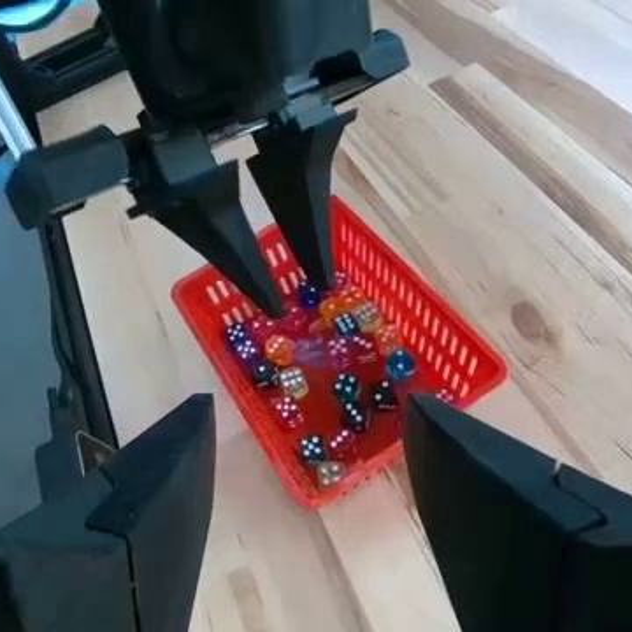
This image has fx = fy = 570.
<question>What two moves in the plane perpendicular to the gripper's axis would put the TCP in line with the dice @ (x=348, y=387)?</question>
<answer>right: 3.5 cm, then down: 9.3 cm</answer>
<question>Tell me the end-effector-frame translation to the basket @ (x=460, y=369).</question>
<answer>right: 8.9 cm, then down: 7.2 cm, then forward: 16.7 cm</answer>
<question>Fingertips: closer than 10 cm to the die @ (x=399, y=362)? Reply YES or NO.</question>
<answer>NO</answer>
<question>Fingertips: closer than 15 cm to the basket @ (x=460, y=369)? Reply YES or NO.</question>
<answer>NO</answer>
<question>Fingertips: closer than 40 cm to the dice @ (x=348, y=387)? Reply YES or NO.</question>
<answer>YES</answer>
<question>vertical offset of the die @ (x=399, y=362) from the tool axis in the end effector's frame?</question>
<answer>down: 8.1 cm</answer>
